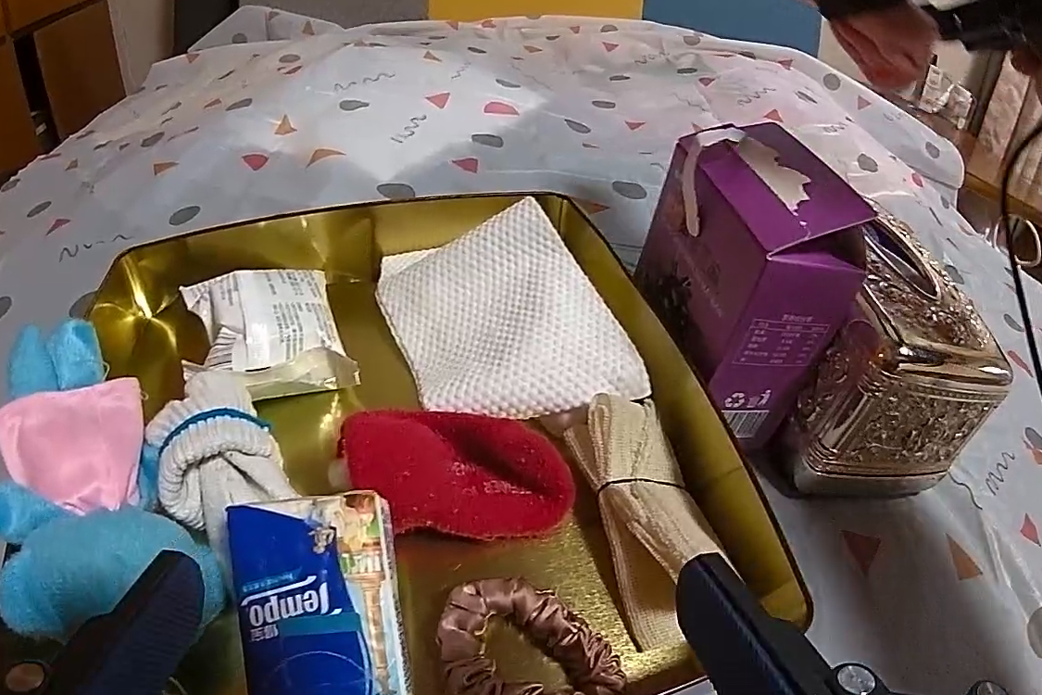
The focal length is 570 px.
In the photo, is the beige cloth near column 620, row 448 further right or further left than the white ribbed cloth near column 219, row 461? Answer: Right.
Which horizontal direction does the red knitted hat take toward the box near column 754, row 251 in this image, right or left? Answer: Right.
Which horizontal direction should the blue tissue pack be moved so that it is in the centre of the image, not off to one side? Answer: Right.
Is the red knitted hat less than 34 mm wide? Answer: Nope.
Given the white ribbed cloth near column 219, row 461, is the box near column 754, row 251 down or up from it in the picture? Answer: Up.
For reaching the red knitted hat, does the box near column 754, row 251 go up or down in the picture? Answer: Down.
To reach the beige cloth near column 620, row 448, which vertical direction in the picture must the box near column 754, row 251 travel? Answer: Down.
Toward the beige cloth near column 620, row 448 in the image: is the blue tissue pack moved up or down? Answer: Up.
